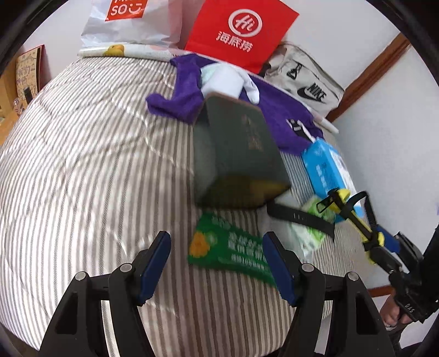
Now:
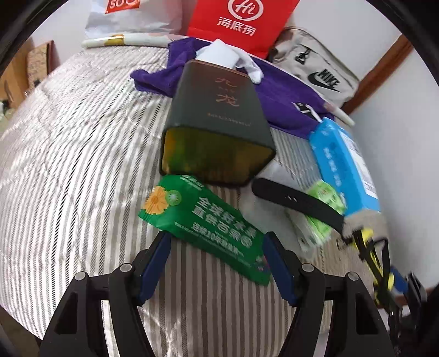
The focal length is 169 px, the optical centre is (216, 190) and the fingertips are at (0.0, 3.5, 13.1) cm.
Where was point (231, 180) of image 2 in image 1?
[249, 205]
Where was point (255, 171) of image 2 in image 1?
[271, 198]
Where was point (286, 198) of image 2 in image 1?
[295, 218]
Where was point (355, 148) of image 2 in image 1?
[342, 163]
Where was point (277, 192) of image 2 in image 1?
[288, 214]
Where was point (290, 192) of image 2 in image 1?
[298, 213]
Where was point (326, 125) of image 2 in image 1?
[318, 146]
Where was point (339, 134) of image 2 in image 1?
[330, 154]
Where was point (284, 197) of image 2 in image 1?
[291, 216]
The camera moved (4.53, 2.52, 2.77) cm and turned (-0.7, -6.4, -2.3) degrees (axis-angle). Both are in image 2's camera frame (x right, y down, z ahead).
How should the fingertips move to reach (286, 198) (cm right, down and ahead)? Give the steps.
In image 1: (295, 218)
Lens distortion: too large to triangulate
Estimated depth ≈ 14.7 cm
Right of the camera ≈ 6.5 cm
Down from the camera ≈ 0.7 cm
From the fingertips = (right, down, depth) − fingertips = (6.5, 0.7, 14.7) − (0.0, 3.5, 13.1) = (6.5, -2.8, 1.6) cm
Between the fingers? no
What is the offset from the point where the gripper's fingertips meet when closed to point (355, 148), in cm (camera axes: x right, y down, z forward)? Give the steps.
In image 1: (342, 163)
Lens distortion: too large to triangulate
Estimated depth ≈ 20.5 cm
Right of the camera ≈ 23.2 cm
Down from the camera ≈ -7.1 cm
From the fingertips = (right, down, depth) − fingertips = (23.2, -7.1, 20.5) − (0.0, 3.5, 13.1) = (23.2, -10.6, 7.4) cm
Between the fingers? no
